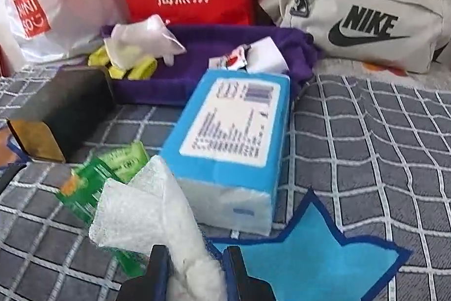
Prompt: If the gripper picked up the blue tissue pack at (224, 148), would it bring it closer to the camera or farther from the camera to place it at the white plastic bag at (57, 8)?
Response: Farther

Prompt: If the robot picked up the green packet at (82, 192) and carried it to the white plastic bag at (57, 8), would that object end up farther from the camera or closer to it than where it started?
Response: Farther

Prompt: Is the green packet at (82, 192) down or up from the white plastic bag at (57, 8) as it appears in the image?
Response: Down

